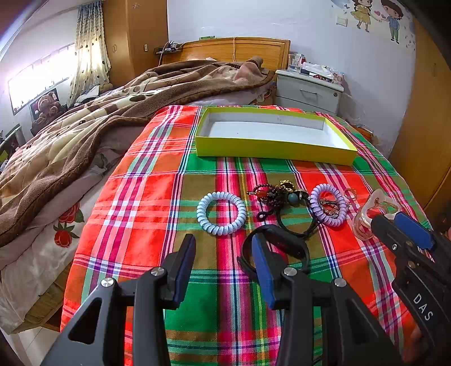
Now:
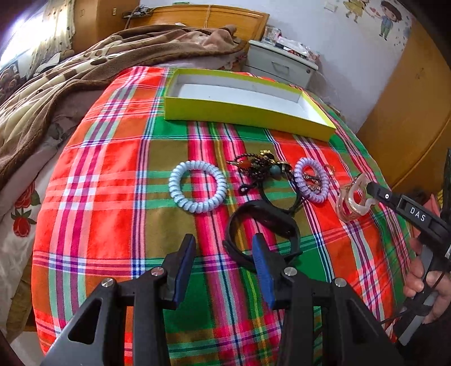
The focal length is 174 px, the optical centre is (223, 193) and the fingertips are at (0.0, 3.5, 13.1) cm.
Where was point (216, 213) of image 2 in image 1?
[235, 236]
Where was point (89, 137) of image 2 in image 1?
[132, 169]
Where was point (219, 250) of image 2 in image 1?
[234, 266]
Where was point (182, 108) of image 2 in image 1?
[212, 146]
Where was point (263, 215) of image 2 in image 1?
[277, 238]
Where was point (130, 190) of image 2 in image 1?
[165, 214]
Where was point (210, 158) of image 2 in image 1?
[234, 189]
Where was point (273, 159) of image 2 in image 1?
[291, 188]
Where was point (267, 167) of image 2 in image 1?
[283, 195]
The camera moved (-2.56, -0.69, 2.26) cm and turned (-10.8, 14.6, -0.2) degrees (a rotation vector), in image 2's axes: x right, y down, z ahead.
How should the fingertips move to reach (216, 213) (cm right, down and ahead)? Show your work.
Same point in image 1: (235, 236)
Lens distortion: small
With the camera's turn undone = (235, 236) rotated by (10.8, -14.6, 0.2) degrees = (190, 203)
Shift in x = 190 - 216 = -26 px
Pixels from centre = 190 - 223 = -33 px
Depth = (focal length * move right - pixels from centre * move ahead) / shift = (174 * (-2.56) - (-33) * 2.26) / (-26) = (-445.44 - (-74.58)) / (-26) = -370.86 / (-26) = 14.3 cm
Right of the camera = (x - centre x) * depth / focal length = (216 - 223) * 14.3 / 174 = -0.6 cm
Down from the camera = (y - centre y) * depth / focal length = (213 - 193) * 14.3 / 174 = 1.6 cm
Offset = (right, down, depth) - fingertips = (-0.6, 1.6, 14.3) - (0.0, 3.5, 13.1) = (-0.6, -1.9, 1.2) cm
If I closed now, would that point be between the fingertips? no
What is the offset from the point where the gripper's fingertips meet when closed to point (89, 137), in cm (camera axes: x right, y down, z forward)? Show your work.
Same point in image 1: (132, 169)
Lens distortion: too large to triangulate
Depth by eye ≈ 16.3 cm
Right of the camera ≈ -16.9 cm
Down from the camera ≈ -7.2 cm
Offset = (right, down, depth) - fingertips = (-16.9, -7.2, 16.3) - (0.0, 3.5, 13.1) = (-16.9, -10.7, 3.2) cm
If I closed now, would that point be between the fingertips? no
